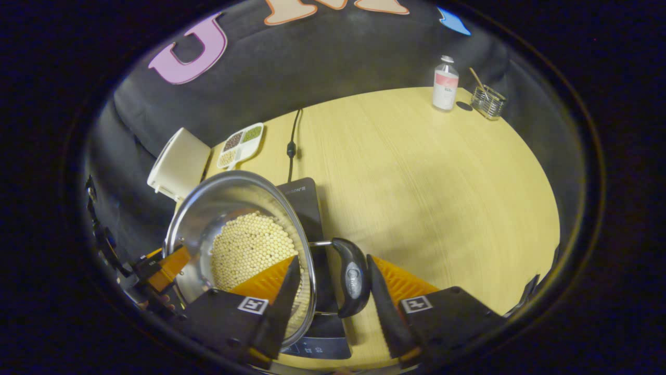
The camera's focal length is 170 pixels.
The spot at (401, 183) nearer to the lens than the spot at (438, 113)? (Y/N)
Y
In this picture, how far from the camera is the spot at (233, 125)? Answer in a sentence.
It's about 43.3 cm away.
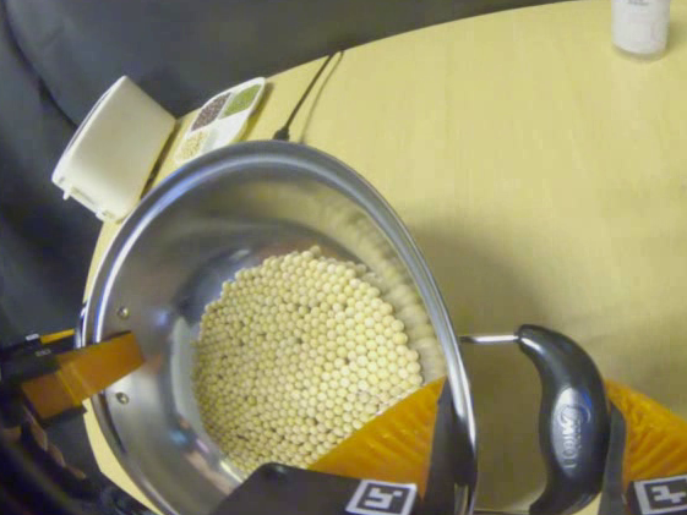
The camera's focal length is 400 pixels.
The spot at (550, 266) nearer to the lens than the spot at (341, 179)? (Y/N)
N
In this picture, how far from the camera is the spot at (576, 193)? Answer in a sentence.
It's about 25.6 cm away.
